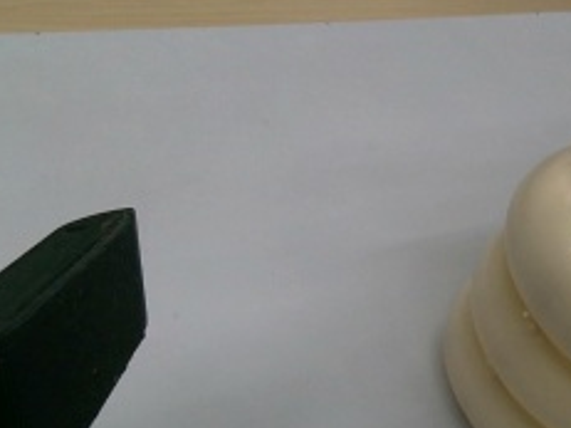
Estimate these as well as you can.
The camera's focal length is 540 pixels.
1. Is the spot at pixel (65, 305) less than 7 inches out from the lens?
yep
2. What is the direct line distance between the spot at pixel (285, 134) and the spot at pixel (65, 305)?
roughly 9.8 inches
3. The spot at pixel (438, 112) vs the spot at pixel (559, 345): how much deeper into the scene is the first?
roughly 7.8 inches
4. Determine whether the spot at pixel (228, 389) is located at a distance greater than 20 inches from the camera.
nope
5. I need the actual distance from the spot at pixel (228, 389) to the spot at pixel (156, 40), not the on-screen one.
roughly 9.9 inches
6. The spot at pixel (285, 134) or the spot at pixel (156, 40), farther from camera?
the spot at pixel (156, 40)
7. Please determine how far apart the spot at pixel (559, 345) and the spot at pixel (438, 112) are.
roughly 8.9 inches
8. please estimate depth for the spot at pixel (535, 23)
roughly 17.7 inches
